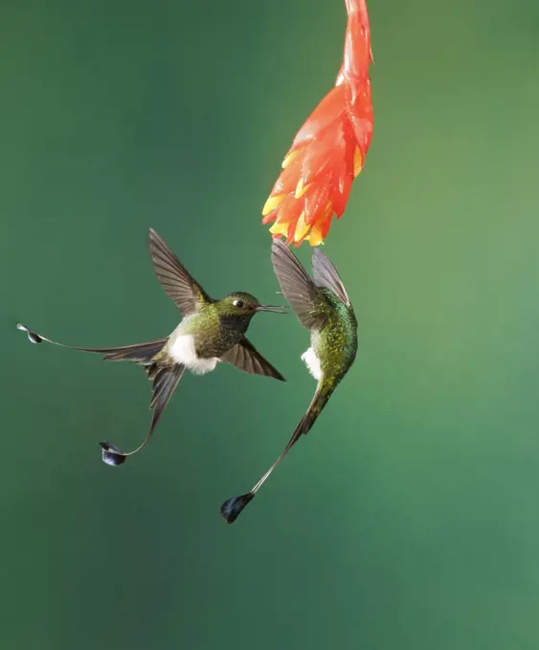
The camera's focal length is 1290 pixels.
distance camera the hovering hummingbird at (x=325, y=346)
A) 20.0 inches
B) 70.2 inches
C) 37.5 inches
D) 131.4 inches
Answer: A) 20.0 inches
